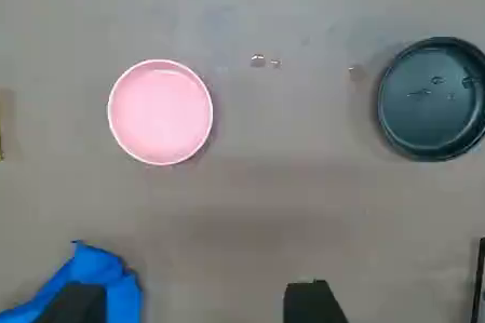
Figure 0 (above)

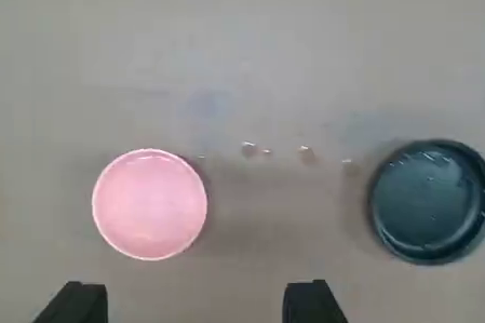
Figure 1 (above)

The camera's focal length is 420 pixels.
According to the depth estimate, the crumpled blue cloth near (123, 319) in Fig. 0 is 0.599 m from the camera.
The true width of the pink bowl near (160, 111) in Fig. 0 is 0.137 m.
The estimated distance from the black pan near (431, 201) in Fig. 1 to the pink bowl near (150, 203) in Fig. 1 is 0.369 m.
